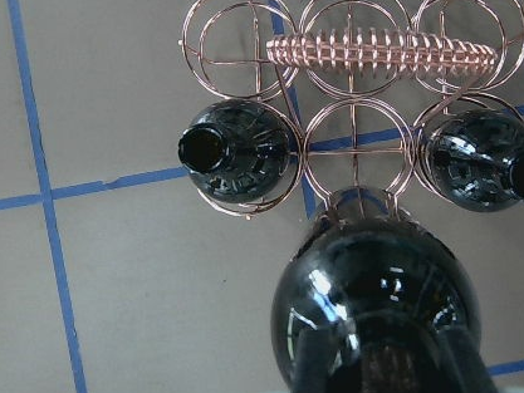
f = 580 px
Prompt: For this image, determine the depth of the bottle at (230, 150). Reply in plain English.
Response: The bottle at (230, 150) sits 29.8 centimeters from the camera.

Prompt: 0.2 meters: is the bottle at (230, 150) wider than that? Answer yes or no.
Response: No.

